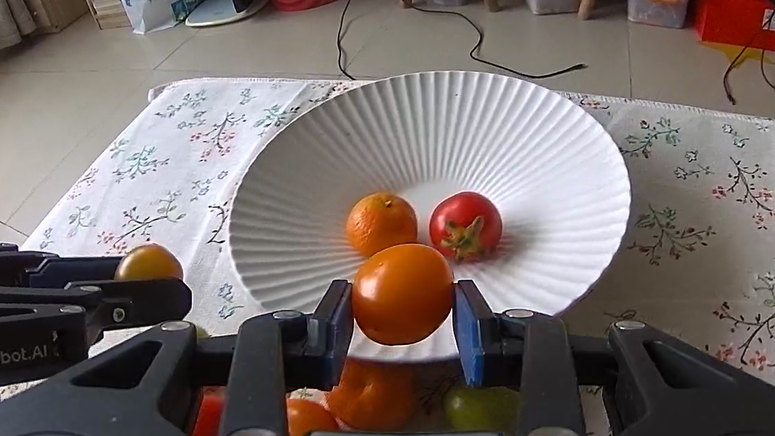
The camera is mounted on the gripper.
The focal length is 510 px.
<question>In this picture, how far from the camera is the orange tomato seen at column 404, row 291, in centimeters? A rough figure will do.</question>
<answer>Estimated at 14 cm.</answer>
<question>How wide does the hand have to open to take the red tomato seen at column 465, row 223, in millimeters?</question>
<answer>The red tomato seen at column 465, row 223: about 35 mm.</answer>
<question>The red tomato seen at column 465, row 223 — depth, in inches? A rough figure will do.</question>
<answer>The red tomato seen at column 465, row 223 sits about 9 in away.</answer>
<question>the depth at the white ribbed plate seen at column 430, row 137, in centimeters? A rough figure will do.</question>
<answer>32 cm, roughly.</answer>
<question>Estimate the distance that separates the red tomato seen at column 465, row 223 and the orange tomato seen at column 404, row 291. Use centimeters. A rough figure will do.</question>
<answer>Straight line: 11 cm.</answer>
